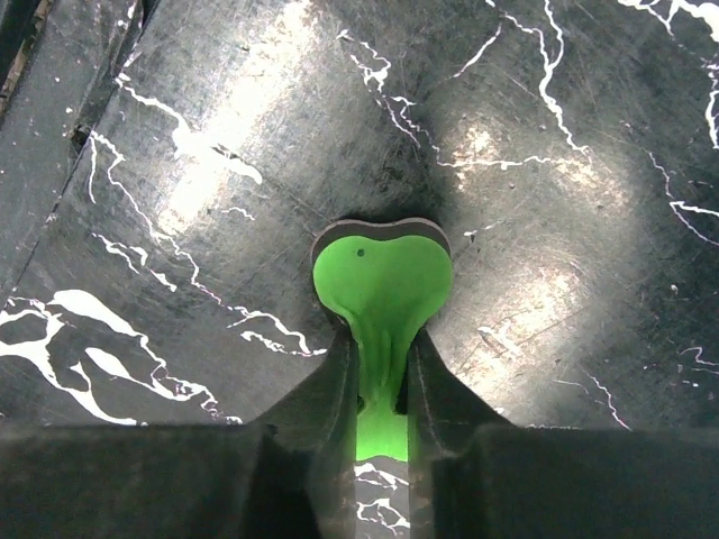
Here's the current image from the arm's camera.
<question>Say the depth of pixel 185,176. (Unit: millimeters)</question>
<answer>140 mm</answer>
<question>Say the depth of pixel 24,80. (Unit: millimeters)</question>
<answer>136 mm</answer>
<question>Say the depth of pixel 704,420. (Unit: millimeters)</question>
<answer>157 mm</answer>
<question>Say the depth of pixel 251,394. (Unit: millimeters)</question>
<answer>164 mm</answer>
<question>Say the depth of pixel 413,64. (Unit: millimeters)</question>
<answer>126 mm</answer>
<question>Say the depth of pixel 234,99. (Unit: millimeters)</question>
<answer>132 mm</answer>
